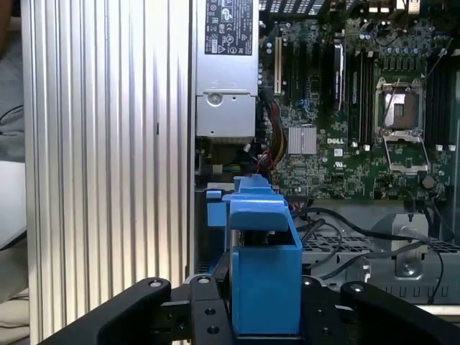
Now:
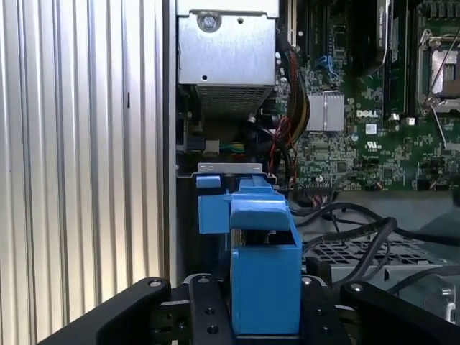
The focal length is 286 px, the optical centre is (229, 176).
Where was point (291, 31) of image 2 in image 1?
[277, 81]
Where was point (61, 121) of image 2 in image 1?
[109, 144]
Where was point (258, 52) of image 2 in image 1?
[245, 116]
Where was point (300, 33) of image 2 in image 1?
[284, 82]
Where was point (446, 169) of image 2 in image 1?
[397, 183]
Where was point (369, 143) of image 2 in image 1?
[336, 163]
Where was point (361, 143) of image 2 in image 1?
[330, 163]
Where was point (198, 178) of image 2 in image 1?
[207, 192]
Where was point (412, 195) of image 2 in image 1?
[371, 202]
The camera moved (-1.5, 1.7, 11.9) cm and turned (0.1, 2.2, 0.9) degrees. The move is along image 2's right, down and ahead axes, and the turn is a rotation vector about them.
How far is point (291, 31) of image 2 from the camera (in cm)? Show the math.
Match in image 1: (277, 81)
Lens distortion: small
Corrected for the turn = (277, 81) rotated by (-0.1, -2.2, -0.9) degrees = (264, 81)
Disparity in y = 81 − 31 = 50 px
Pixels from centre = 81 − 176 = -95 px
Depth = (focal length × move down − pixels from centre × move ahead) / disparity = (286 × 1.7 − (-95) × 11.9) / 50 = (486.2 − (-1130.5)) / 50 = 1616.7 / 50 = 32.3 cm
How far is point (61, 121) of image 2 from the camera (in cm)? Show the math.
Match in image 1: (109, 144)
Lens distortion: small
Corrected for the turn = (109, 144) rotated by (-0.1, -2.2, -0.9) degrees = (95, 146)
Disparity in x = 95 − 61 = 34 px
Pixels from centre = 95 − 229 = -134 px
Depth = (focal length × move right − pixels from centre × move ahead) / disparity = (286 × (-1.5) − (-134) × 11.9) / 34 = (-429 − (-1594.6)) / 34 = 1165.6 / 34 = 34.3 cm
